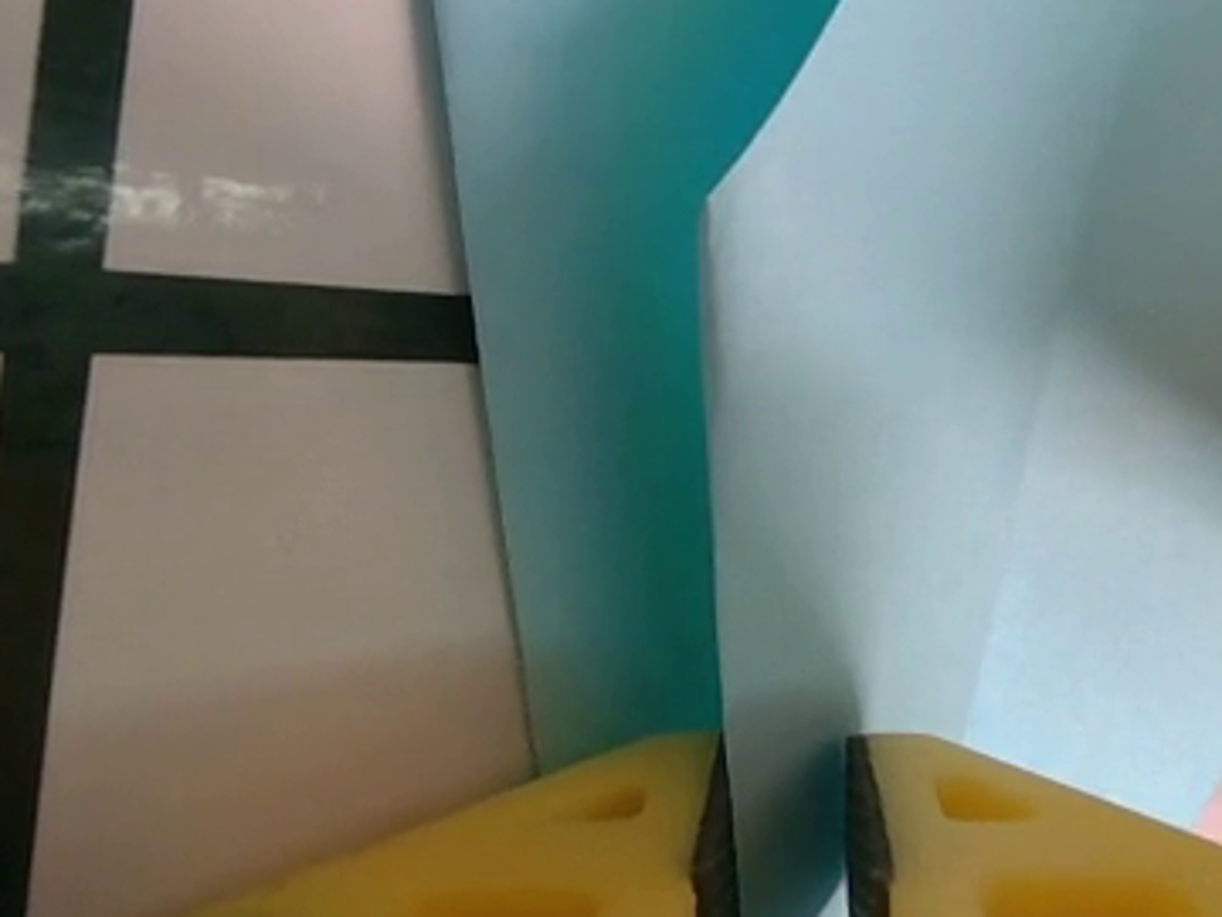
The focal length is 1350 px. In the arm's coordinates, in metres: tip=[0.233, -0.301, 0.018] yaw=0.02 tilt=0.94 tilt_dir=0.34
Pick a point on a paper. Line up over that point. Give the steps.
Paper: pixel (1087, 314)
Spot straight below the gripper: (776, 785)
Error right in the picture ≈ 0.043 m
Error up in the picture ≈ 0.027 m
Picture right, in the arm's axes = (cos(yaw), sin(yaw)) = (cos(0.02), sin(0.02)) = (1.000, 0.020)
Picture up, in the arm's axes = (-sin(yaw), cos(yaw)) = (-0.020, 1.000)
Move = error right × picture right + error up × picture up = 0.043 × (1.000, 0.020) + 0.027 × (-0.020, 1.000) = (0.042, 0.028) m
Goal = tip + move = (0.233, -0.301) + (0.042, 0.028) = (0.275, -0.273) m
Distance to move = √(0.042² + 0.028²) = 0.050 m
Lined up before the move (within 0.02 m)? 0.050 ≥ 0.02, so no
